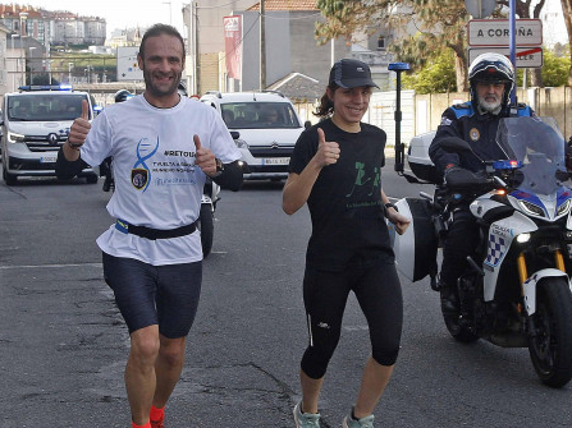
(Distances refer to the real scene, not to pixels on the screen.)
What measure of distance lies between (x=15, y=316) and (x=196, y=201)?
14.0 ft

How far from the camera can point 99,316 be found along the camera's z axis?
9084 millimetres

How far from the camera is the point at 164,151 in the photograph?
5082 mm

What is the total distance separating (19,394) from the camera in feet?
21.6

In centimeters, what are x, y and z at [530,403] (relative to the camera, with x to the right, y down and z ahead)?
(125, 97, 640)

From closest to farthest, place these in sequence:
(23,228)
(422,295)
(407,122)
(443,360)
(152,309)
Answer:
(152,309), (443,360), (422,295), (23,228), (407,122)

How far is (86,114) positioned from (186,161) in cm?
83

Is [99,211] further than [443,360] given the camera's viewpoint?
Yes

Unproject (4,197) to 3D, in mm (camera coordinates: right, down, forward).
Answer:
(-4920, -293, 21595)

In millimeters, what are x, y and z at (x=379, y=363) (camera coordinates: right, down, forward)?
(402, 644, 5362)

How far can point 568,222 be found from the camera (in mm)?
6753

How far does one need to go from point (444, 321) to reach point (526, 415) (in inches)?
98.6

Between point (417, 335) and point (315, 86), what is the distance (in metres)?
69.0

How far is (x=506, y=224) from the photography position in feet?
22.4

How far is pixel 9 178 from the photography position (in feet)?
82.1

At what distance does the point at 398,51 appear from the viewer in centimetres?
4410

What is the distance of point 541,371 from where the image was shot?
6.75 meters

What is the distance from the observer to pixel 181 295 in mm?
5113

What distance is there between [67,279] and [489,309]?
198 inches

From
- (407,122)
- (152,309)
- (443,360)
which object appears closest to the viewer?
(152,309)

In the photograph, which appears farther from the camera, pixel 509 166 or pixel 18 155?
pixel 18 155

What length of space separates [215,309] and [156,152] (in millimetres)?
4379

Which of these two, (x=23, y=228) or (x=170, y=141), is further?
(x=23, y=228)
